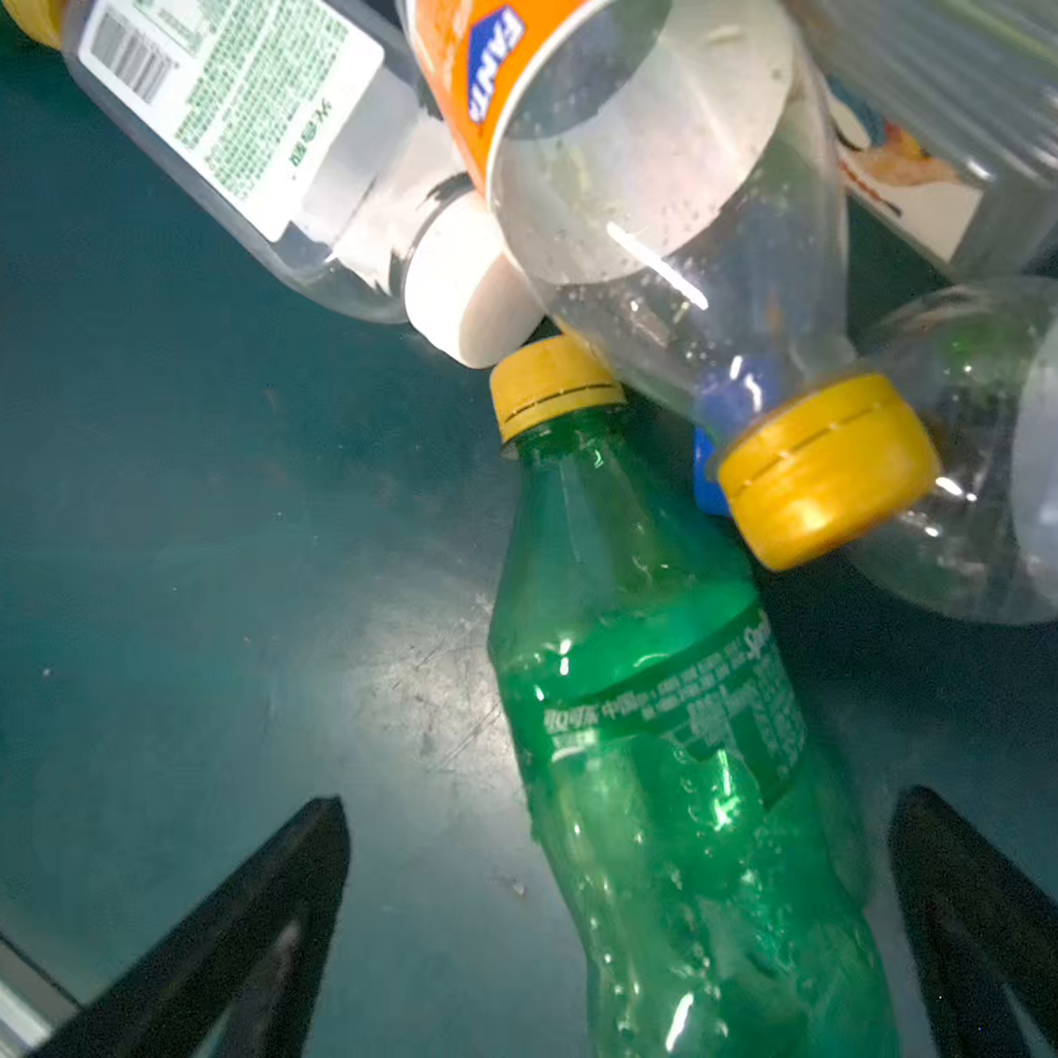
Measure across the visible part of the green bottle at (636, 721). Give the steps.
Physical size: about 5.5 cm
Edges: (516, 756), (787, 678)
Size in the image = sqrt((787 - 516)^2 + (756 - 678)^2) = 282 px
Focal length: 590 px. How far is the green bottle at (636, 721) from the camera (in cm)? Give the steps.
Depth = focal length * physical size / size in the image = 590 * 5.5 / 282 = 11.5 cm
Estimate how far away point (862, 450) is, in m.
0.081
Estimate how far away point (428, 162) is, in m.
0.139
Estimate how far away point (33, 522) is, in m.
0.227
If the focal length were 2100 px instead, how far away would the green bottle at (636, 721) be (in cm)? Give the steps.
Depth = focal length * physical size / size in the image = 2100 * 5.5 / 282 = 41.0 cm
